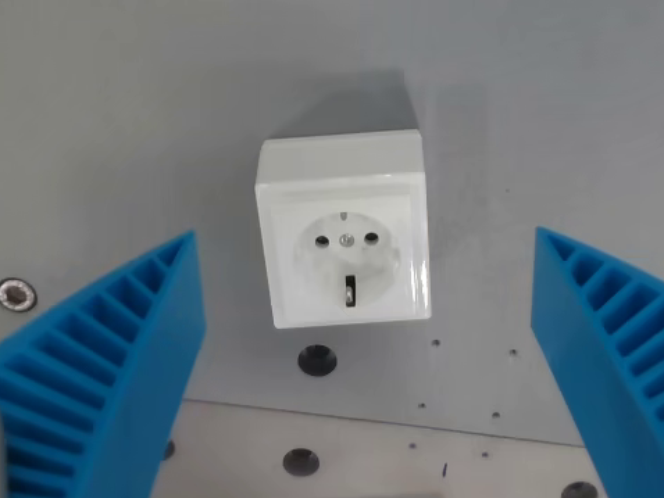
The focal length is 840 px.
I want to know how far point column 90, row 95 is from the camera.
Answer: Approx. 33 centimetres.
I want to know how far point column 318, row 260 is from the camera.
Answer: Approx. 33 centimetres.
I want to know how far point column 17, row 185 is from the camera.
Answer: Approx. 35 centimetres.
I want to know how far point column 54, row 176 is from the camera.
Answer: Approx. 35 centimetres.
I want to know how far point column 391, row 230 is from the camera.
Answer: Approx. 31 centimetres.
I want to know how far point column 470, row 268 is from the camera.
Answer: Approx. 36 centimetres.
